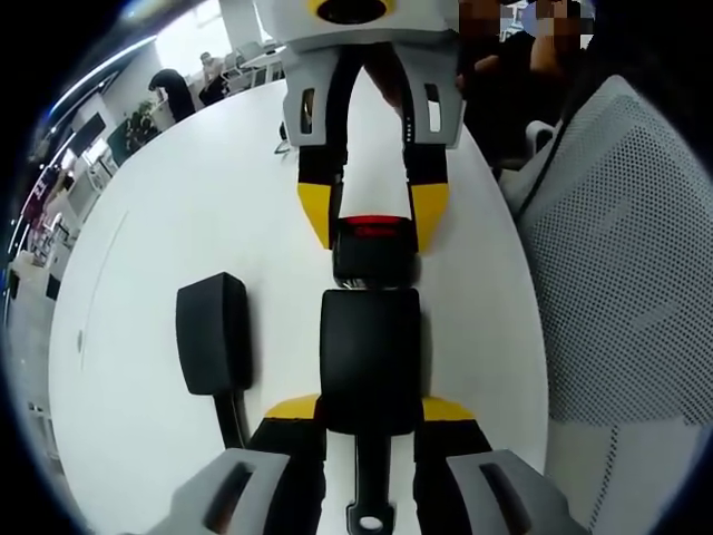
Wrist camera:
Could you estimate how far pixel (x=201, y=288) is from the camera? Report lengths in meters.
0.122m, roughly.
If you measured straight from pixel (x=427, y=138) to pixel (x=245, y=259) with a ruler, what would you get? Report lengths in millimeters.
149mm or so.
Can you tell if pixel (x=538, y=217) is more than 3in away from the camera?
Yes
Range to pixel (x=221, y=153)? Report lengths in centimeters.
Somewhere near 23.9cm.
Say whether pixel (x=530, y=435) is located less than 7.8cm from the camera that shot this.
No
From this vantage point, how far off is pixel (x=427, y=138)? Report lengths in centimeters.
Somewhere near 10.4cm.
